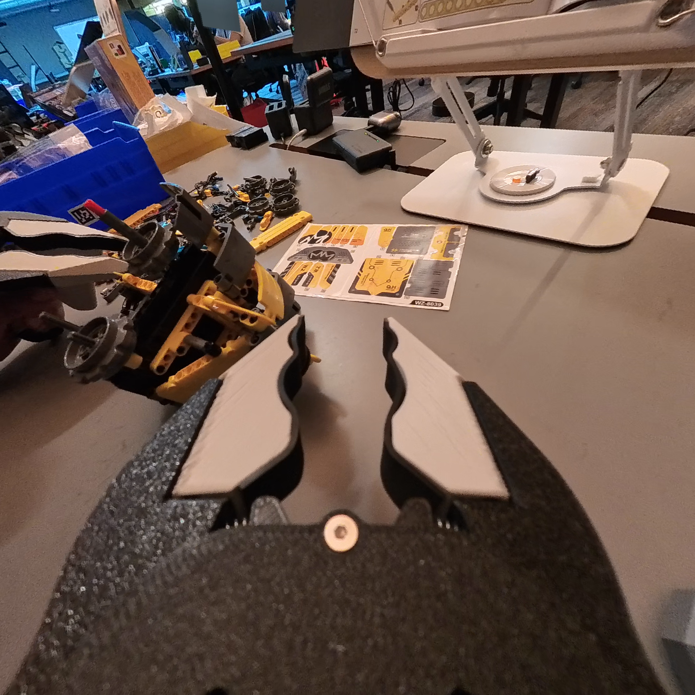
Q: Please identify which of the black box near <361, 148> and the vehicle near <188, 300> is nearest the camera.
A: Should be the vehicle.
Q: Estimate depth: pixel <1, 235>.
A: Somewhere near 25.2cm.
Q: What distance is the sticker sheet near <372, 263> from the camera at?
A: The sticker sheet near <372, 263> sits about 29.6cm away.
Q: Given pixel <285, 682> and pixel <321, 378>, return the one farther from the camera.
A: My answer is pixel <321, 378>.
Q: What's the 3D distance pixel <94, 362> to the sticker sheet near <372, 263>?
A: Estimated: 23.3cm.
